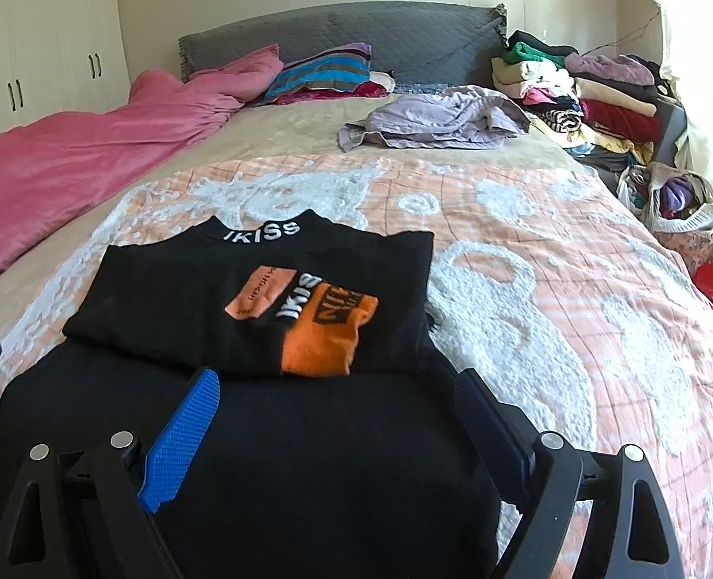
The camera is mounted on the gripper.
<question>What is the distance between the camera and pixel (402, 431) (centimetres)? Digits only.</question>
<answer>18</answer>
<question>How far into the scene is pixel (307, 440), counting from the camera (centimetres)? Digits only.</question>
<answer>17</answer>
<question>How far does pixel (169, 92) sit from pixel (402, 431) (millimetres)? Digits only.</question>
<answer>1591</answer>
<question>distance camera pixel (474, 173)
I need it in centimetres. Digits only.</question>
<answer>52</answer>
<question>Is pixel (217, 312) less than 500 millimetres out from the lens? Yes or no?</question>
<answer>Yes.</answer>
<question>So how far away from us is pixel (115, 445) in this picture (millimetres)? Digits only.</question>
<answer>59</answer>
